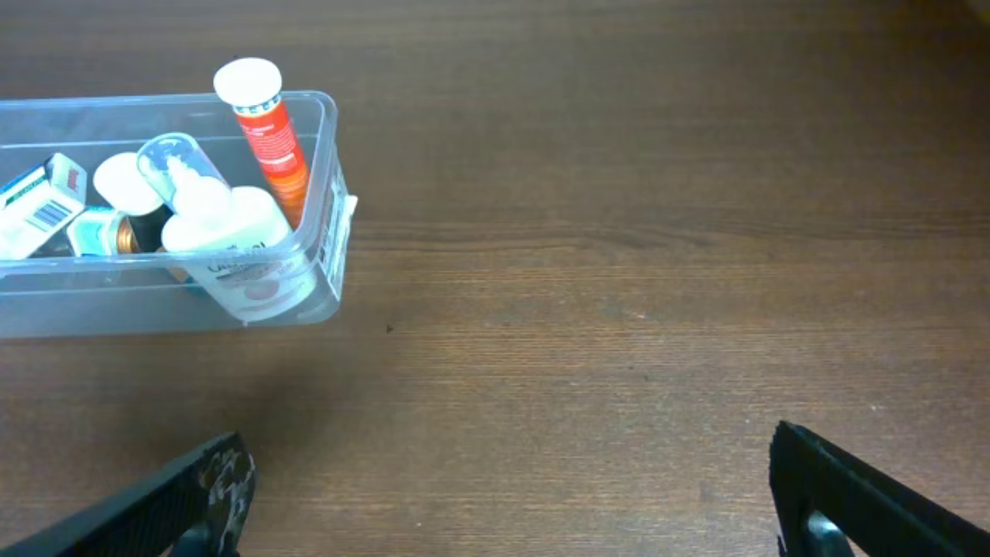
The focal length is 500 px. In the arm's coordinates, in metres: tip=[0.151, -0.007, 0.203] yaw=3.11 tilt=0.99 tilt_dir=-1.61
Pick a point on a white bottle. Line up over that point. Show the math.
White bottle: at (228, 218)
Where the gripper would land: (490, 547)
Gap right in the image ≈ -0.140 m
Gap up in the image ≈ 0.147 m
Image right, in the arm's axes = (cos(yaw), sin(yaw)) = (cos(3.11), sin(3.11)) = (-1.000, 0.032)
Image up, in the arm's axes = (-sin(yaw), cos(yaw)) = (-0.032, -1.000)
Move = gap right × image right + gap up × image up = -0.140 × (-1.000, 0.032) + 0.147 × (-0.032, -1.000) = (0.135, -0.151) m
Goal = tip + move = (0.151, -0.007) + (0.135, -0.151) = (0.286, -0.158) m
Distance to move = √(0.135² + (-0.151)²) = 0.203 m
Lined up before the move (within 0.02 m)? 0.203 ≥ 0.02, so no
